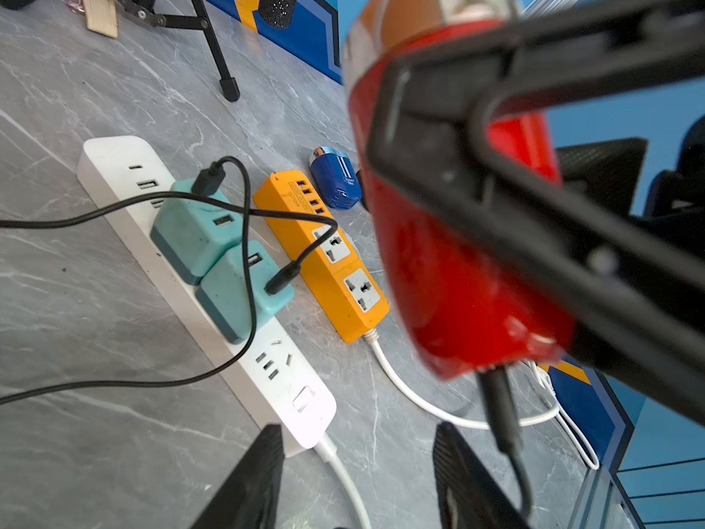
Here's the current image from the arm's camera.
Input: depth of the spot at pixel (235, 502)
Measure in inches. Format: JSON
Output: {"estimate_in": 2.6}
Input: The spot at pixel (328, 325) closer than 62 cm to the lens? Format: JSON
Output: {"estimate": true}
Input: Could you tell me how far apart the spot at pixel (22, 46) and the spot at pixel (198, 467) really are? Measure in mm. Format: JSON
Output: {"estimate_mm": 288}
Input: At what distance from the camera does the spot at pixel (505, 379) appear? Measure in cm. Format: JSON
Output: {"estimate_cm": 6.2}
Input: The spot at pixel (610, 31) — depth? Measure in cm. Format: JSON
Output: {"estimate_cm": 3.8}
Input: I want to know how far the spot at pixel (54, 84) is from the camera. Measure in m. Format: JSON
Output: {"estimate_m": 0.229}
